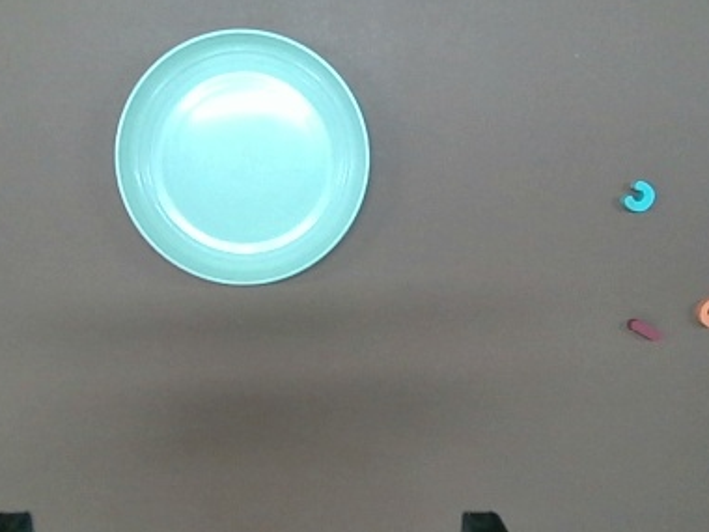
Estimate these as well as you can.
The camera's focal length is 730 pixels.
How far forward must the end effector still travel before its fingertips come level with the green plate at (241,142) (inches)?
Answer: Roughly 16.8 inches ahead of the tips.
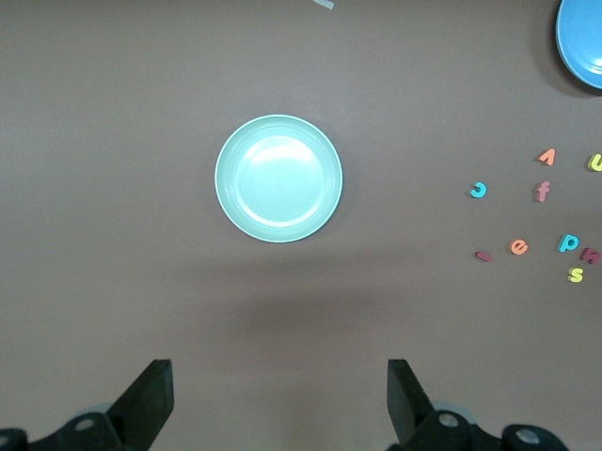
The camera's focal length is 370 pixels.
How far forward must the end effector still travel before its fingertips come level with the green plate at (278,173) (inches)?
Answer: Roughly 17.0 inches ahead of the tips.
